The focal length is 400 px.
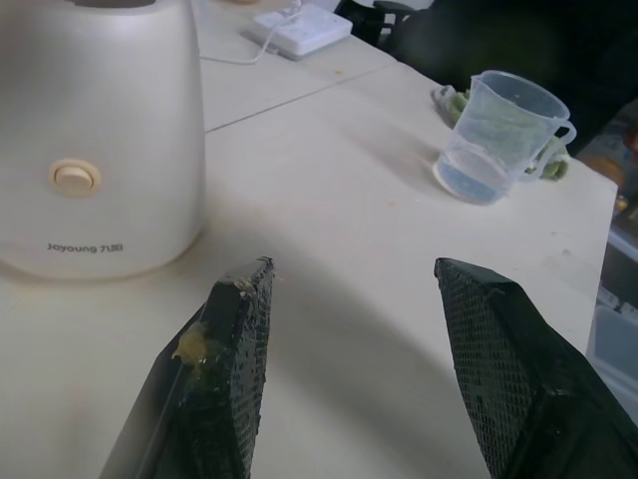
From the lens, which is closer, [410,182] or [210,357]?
[210,357]

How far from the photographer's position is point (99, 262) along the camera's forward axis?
0.728 ft

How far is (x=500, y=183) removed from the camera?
40.5 centimetres

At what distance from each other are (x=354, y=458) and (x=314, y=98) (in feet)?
1.300

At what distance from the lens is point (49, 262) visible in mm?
217

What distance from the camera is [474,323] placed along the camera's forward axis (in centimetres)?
8.0

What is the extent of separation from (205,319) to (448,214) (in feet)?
1.168

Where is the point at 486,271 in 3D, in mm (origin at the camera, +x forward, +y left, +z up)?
(86, -37, -7)

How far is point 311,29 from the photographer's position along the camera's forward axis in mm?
571

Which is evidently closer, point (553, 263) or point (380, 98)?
point (553, 263)

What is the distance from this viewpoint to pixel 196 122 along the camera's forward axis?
0.226m

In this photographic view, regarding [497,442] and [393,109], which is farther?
[393,109]

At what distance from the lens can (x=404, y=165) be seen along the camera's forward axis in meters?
0.431

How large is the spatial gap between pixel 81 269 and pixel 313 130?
27.5 cm

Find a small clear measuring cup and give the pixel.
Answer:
(497, 135)

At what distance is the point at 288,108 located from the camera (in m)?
0.441

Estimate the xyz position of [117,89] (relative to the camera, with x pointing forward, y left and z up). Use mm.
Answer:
(171, 88, 66)

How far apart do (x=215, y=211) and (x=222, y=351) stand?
0.814ft
